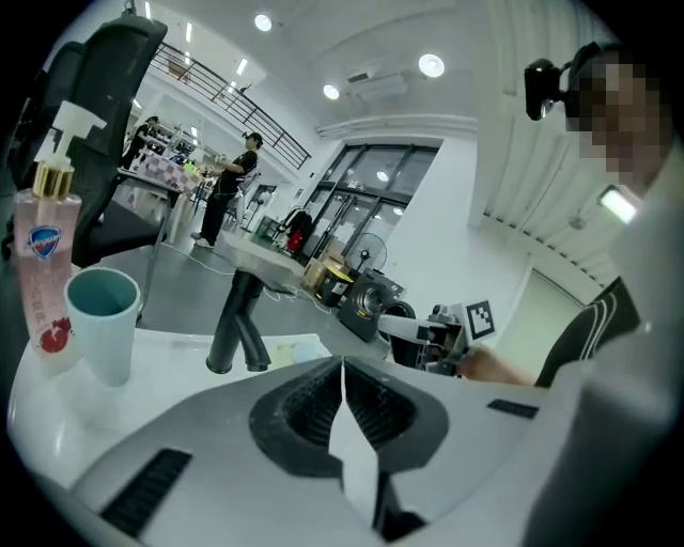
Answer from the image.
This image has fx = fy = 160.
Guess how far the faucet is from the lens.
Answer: 0.19 m
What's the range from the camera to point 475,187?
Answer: 1.58 m
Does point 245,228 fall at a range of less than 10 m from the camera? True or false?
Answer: True
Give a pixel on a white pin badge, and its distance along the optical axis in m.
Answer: This image doesn't seem to have a white pin badge in it.
